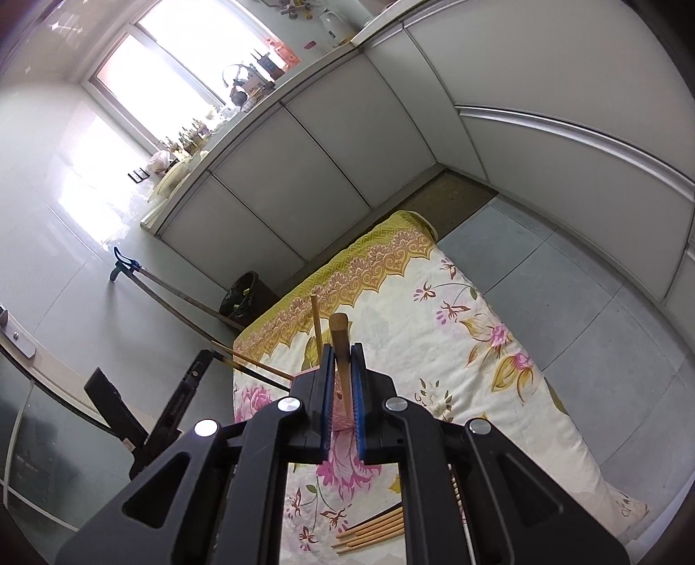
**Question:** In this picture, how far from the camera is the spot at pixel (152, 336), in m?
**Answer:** 0.722 meters

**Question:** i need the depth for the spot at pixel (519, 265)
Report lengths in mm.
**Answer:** 681 millimeters

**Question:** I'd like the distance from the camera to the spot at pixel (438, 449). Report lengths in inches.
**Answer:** 2.3 inches

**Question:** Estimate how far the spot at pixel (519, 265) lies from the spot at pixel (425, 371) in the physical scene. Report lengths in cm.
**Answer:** 54.8 centimeters

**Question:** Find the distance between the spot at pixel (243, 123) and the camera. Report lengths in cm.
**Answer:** 84.7 centimeters

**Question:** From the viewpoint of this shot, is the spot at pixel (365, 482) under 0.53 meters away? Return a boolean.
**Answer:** true

